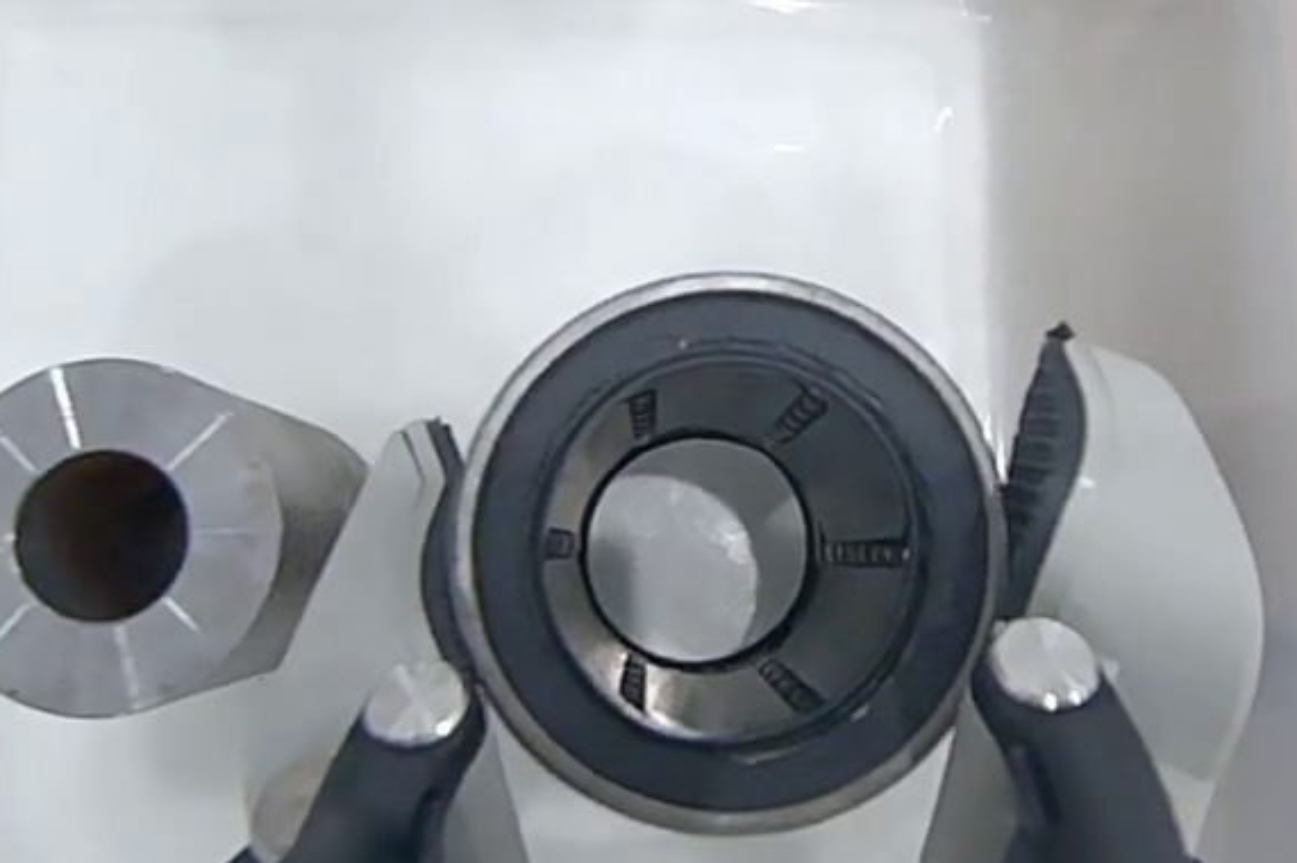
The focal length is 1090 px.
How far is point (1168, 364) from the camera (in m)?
0.132
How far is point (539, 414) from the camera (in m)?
0.100
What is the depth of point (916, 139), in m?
0.178
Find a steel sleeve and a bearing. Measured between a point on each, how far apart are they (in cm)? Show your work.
Steel sleeve: pixel (96, 564), depth ≈ 11.8 cm
Bearing: pixel (730, 725), depth ≈ 9.7 cm
Gap in the image plane ≈ 7.1 cm
Depth gap = 11.8 − 9.7 = 2.1 cm
Distance = √(gap in the image plane² + depth gap²) = √(7.1² + 2.1²) = 7.4 cm
